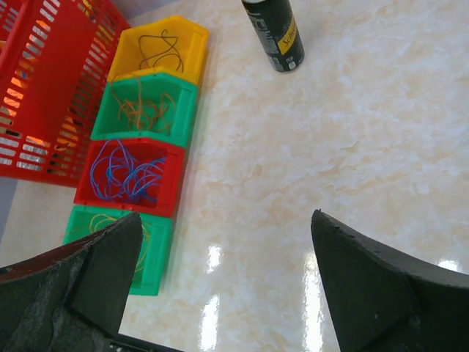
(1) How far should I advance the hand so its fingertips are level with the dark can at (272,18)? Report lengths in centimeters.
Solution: Approx. 31.7 cm.
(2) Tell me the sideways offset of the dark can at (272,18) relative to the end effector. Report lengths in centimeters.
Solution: 5.5 cm right, more or less.
